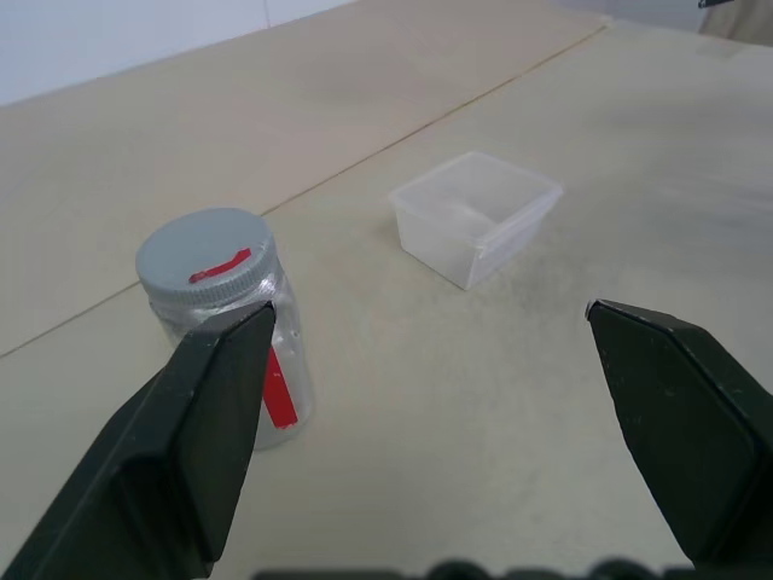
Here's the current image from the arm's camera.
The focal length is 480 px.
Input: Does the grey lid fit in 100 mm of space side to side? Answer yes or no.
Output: Yes.
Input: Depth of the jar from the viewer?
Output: 156 mm.
